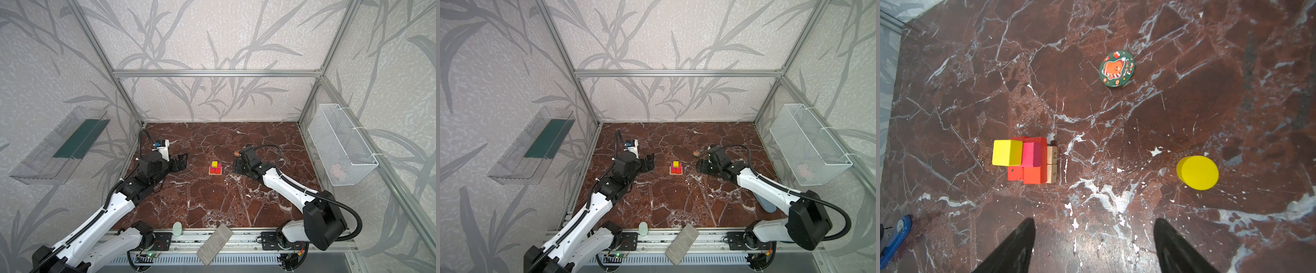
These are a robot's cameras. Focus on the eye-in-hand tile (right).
Question: Camera distance of the yellow cylinder located at (1197,172)? A rough figure will do.
Answer: Roughly 146 millimeters

Question: What is the distance between the camera and the spot at pixel (1165,46)? A rough figure will do.
Answer: Roughly 199 millimeters

Question: How far does the spot at pixel (1232,243) lie from the point of view of this shot? A rough figure will do.
Answer: Roughly 156 millimeters

Question: Checking: how far is the spot at pixel (1211,262) from my camera right now? A rough figure will do.
Answer: Roughly 160 millimeters

Question: Tell me if the spot at pixel (1116,160) is nearer to the camera than 100 millimeters.
Answer: No

Question: distance camera the spot at pixel (943,82)
A rough figure will do.
Answer: Roughly 367 millimeters

Question: how far away is the yellow cylinder located at (1197,172) from the spot at pixel (1211,262)
A rough figure will do.
Answer: Roughly 94 millimeters

